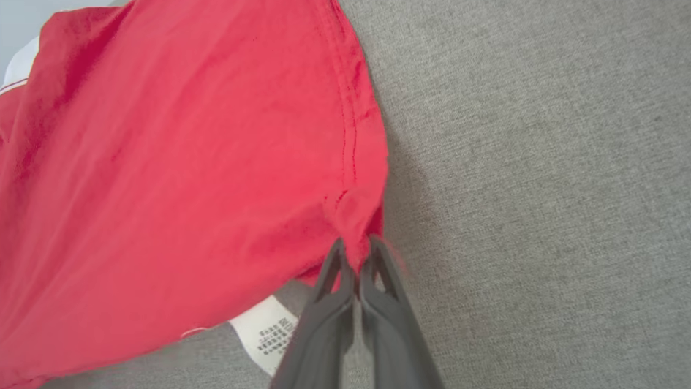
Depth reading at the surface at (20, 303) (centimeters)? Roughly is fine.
25
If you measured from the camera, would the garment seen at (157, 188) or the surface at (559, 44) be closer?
surface at (559, 44)
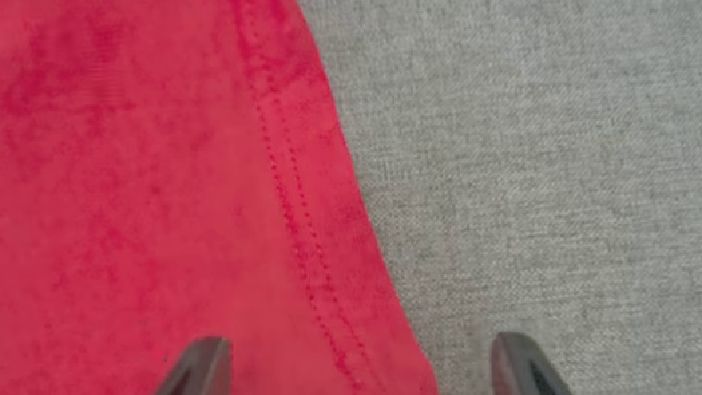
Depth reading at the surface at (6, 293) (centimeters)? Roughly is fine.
15
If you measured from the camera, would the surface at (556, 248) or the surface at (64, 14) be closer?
surface at (556, 248)
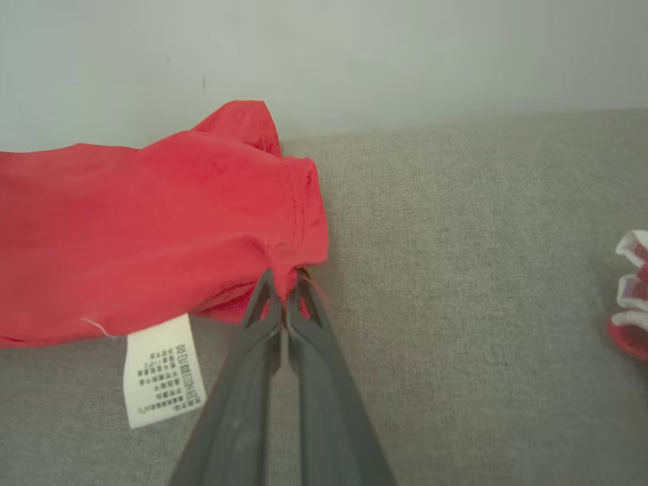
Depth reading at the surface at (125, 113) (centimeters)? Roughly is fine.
44
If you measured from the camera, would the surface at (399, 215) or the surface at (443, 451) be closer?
surface at (443, 451)
